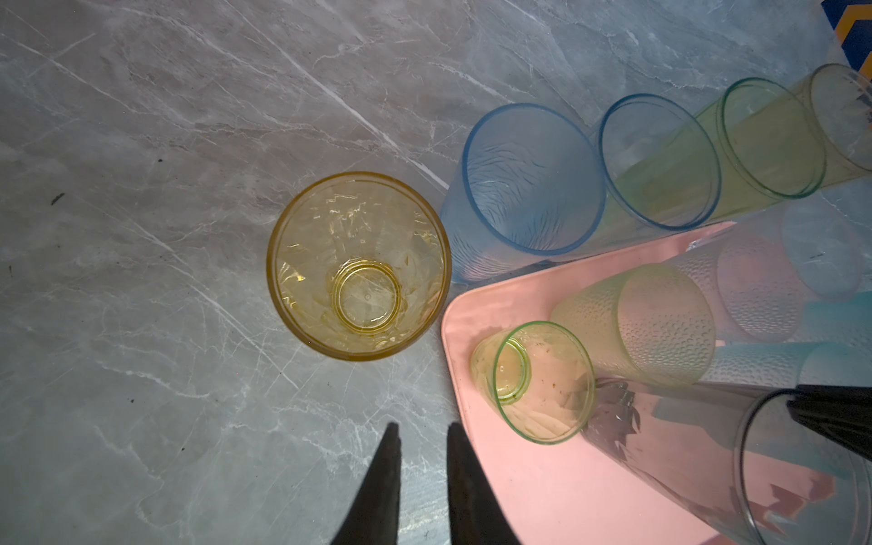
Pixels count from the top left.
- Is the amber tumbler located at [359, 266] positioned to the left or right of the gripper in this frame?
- Left
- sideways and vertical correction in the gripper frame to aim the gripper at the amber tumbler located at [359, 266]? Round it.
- Left: 6 centimeters, down: 4 centimeters
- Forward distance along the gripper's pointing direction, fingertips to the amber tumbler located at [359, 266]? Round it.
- Roughly 18 centimeters
